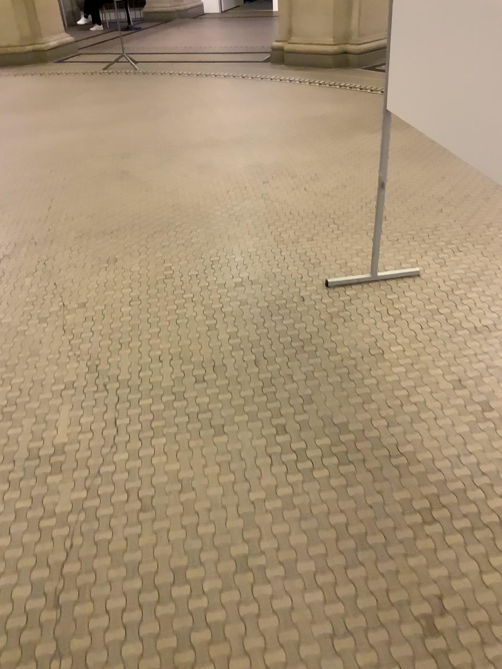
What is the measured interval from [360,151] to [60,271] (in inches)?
93.6

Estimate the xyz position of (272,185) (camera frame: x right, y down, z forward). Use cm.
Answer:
(14, -90, 354)

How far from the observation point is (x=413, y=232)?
2.86 m

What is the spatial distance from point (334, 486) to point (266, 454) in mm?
229

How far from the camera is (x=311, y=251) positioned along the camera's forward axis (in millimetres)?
2779

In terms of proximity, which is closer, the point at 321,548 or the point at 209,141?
the point at 321,548

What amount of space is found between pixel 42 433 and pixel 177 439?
46cm

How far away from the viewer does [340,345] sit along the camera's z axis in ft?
6.96

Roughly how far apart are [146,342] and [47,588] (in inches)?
40.1

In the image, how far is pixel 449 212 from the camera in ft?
9.96

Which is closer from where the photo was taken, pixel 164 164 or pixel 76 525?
pixel 76 525

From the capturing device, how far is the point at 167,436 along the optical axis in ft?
5.86

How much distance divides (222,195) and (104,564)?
2465 millimetres

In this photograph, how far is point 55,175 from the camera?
397 cm

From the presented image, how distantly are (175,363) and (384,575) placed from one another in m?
1.06

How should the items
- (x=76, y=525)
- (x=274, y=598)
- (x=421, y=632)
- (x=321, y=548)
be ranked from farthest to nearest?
1. (x=76, y=525)
2. (x=321, y=548)
3. (x=274, y=598)
4. (x=421, y=632)

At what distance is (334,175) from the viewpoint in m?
3.64

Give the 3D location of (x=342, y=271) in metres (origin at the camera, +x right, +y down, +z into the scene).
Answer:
(0.43, -0.26, 2.60)

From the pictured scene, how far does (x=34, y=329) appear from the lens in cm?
235

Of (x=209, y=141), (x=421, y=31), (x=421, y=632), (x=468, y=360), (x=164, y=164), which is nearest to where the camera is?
(x=421, y=632)

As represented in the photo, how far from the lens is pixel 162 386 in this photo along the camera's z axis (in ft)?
6.51

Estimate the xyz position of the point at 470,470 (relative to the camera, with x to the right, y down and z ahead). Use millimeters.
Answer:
(633, 411, 1591)

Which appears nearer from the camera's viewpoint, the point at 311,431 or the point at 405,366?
the point at 311,431
